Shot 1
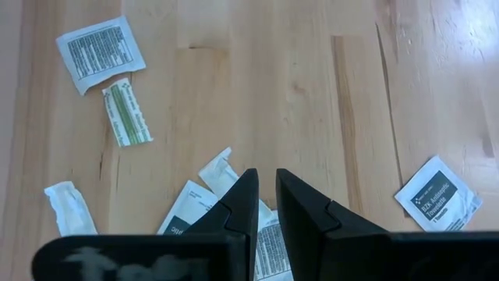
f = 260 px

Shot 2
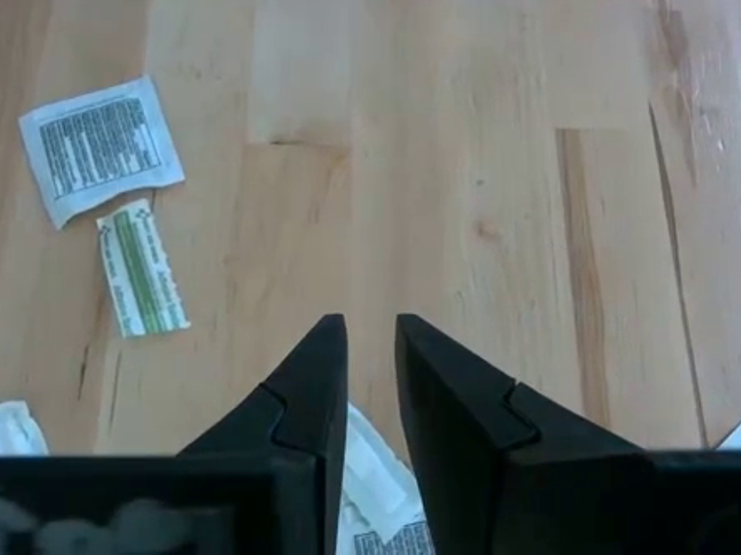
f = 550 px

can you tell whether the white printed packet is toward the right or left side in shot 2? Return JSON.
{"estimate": "left"}

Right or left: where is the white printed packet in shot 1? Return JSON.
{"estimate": "left"}

